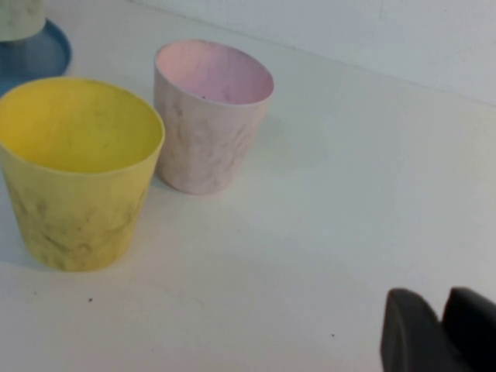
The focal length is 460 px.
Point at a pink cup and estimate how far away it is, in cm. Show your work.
Pixel: (212, 93)
Edge pixels: (214, 43), (214, 191)
Span in pixels = 191 - 43 = 148 px
Real span ~ 10.8 cm
Depth = focal length * real span / span in pixels = 460 * 10.8 / 148 = 33.6 cm
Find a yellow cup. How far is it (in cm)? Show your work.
Pixel: (81, 141)
Edge pixels: (82, 79), (82, 270)
Span in pixels = 270 - 79 = 191 px
Real span ~ 10.7 cm
Depth = focal length * real span / span in pixels = 460 * 10.7 / 191 = 25.8 cm
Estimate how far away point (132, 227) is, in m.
0.270
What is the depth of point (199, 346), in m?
0.261
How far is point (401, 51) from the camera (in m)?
0.597
